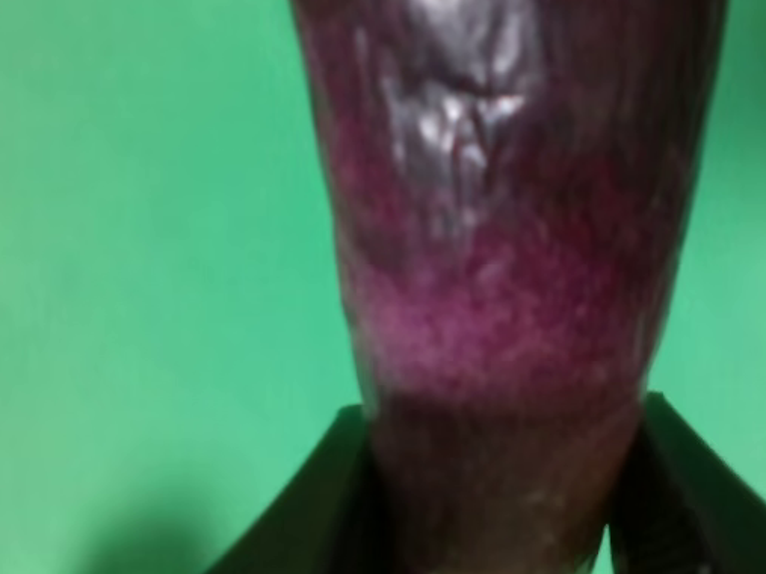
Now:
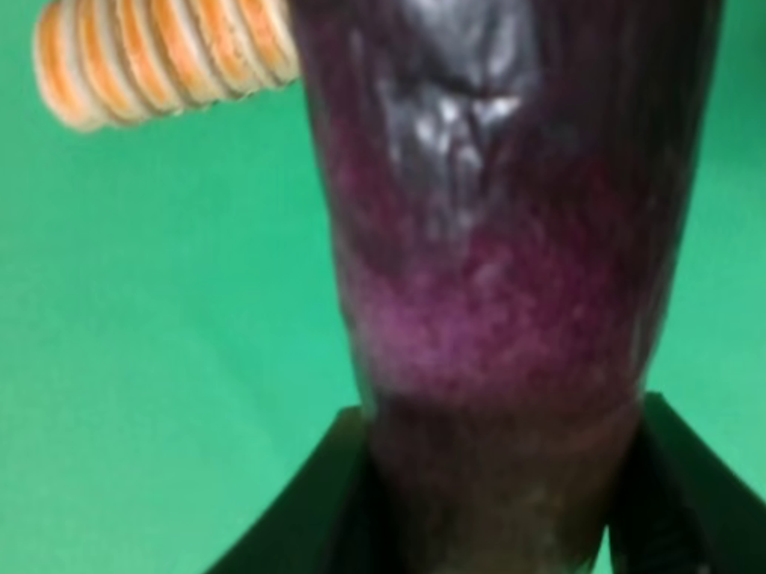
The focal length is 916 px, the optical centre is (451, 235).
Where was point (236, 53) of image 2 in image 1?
out of view
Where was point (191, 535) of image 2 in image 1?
[205, 189]
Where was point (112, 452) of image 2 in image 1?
[129, 88]
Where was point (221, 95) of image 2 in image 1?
out of view
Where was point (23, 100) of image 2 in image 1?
out of view
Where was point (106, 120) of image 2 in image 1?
out of view
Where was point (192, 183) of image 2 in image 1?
out of view
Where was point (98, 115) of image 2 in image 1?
out of view
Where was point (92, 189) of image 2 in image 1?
out of view
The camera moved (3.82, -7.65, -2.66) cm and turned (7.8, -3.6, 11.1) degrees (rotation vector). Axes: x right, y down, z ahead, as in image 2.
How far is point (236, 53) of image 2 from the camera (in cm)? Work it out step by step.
Match in image 1: out of view, so can't triangulate
Depth ≈ 34.8 cm
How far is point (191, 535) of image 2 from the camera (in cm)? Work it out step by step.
Match in image 1: (205, 189)
Lens distortion: small
Without the rotation = (205, 189) rotated by (-7.8, 3.6, -11.1) degrees = (272, 355)
Disparity in y = 355 − 535 = -180 px
Pixels from centre = 355 − 235 = 120 px
Depth = (focal length × move down − pixels from centre × move ahead) ÷ disparity = (916 × (-7.65) − 120 × (-2.66)) ÷ (-180) = (-7007.4 − (-319.2)) ÷ (-180) = -6688.2 ÷ (-180) = 37.2 cm
